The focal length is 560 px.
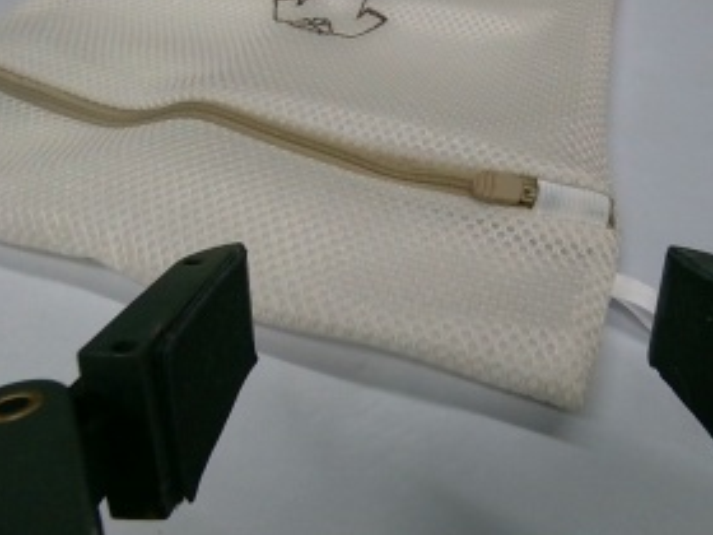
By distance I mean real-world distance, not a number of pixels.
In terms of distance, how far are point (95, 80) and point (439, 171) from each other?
0.160 metres

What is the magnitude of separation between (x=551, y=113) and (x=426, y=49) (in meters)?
0.070

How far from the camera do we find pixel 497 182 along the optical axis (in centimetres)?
19.5

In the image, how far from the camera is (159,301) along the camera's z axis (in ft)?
0.265

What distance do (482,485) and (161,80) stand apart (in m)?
0.212

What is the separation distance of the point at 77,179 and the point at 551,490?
0.624 ft

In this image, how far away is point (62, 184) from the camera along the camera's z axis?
21.0 centimetres

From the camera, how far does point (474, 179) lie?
0.648 ft

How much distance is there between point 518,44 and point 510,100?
0.047 metres

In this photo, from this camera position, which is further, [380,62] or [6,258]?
[380,62]

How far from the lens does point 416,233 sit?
0.624ft

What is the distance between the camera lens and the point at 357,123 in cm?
22.2

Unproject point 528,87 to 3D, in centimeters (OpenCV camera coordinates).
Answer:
(7.6, -7.9, 23.7)

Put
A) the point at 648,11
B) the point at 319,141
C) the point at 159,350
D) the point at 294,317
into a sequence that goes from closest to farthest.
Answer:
the point at 159,350 < the point at 294,317 < the point at 319,141 < the point at 648,11

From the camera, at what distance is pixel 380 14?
277 millimetres

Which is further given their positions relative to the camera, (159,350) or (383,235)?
(383,235)

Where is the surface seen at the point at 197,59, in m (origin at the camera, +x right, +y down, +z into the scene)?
(-0.072, -0.095, 0.257)

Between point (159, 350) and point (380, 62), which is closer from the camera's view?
point (159, 350)

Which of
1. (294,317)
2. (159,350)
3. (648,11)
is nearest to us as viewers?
(159,350)

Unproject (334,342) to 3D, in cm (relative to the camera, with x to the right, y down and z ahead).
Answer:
(-0.6, 2.2, 16.6)

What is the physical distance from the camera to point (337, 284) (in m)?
0.178

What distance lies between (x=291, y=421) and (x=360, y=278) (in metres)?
0.050

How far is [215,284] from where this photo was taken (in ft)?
0.284
